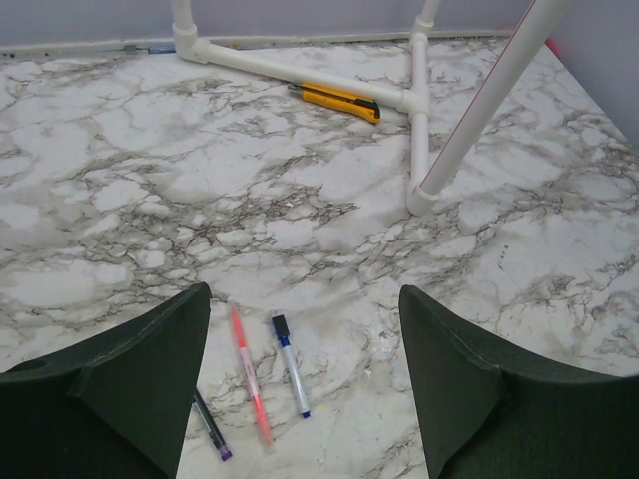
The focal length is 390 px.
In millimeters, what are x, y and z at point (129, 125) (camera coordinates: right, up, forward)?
(-256, 157, 513)

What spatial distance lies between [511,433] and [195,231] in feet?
1.424

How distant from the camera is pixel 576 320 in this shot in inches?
19.37

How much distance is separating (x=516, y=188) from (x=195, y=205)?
46.3 cm

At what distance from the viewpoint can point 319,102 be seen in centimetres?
58.8

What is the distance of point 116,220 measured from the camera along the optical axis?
0.444 meters

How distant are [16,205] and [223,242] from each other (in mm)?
231

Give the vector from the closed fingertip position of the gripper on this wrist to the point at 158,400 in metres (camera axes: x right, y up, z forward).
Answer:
(-0.036, -0.022, -0.047)

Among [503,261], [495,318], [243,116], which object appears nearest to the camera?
[495,318]

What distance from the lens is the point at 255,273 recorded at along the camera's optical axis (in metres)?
0.443

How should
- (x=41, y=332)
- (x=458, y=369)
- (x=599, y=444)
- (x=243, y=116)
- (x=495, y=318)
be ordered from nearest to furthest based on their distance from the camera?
(x=599, y=444)
(x=458, y=369)
(x=41, y=332)
(x=495, y=318)
(x=243, y=116)

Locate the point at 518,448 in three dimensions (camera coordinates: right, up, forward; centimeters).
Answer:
(3.2, -3.3, 6.3)

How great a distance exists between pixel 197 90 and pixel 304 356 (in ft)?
1.344

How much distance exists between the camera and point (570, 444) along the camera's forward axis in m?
0.052

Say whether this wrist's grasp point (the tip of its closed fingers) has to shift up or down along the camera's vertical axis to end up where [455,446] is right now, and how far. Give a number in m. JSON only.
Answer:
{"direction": "down", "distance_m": 0.027}

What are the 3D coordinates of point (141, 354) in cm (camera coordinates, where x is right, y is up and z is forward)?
(-4.3, -2.6, 9.3)

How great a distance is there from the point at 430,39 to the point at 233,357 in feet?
2.240

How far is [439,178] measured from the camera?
457mm

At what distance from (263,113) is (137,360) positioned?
20.65 inches

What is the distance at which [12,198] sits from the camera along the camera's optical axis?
434 millimetres

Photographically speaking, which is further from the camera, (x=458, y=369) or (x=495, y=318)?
(x=495, y=318)

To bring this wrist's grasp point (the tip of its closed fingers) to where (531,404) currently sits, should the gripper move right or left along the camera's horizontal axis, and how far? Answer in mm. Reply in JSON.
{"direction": "right", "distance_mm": 37}

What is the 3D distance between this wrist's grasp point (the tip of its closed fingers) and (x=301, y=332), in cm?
28.3

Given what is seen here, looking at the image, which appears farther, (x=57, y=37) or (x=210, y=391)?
(x=57, y=37)

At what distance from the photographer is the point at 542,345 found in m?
0.467

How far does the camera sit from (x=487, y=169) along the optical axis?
59.6cm

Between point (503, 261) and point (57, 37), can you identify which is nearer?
point (503, 261)
